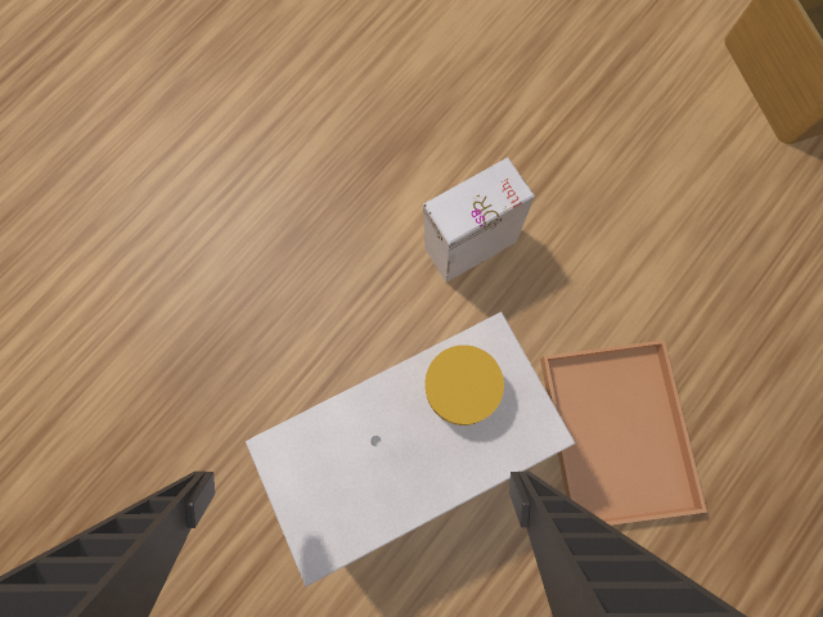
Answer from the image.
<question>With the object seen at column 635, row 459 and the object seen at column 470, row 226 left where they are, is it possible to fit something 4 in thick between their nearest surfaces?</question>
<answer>No</answer>
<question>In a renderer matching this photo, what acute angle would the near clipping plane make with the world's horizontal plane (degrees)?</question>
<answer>About 14°</answer>
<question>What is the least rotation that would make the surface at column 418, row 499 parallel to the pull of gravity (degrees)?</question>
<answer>About 90°</answer>
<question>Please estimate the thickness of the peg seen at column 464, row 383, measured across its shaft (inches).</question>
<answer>About 1 in</answer>
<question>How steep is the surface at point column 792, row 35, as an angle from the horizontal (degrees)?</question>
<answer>About 90°</answer>
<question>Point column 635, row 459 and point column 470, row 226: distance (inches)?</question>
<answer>About 5 in</answer>
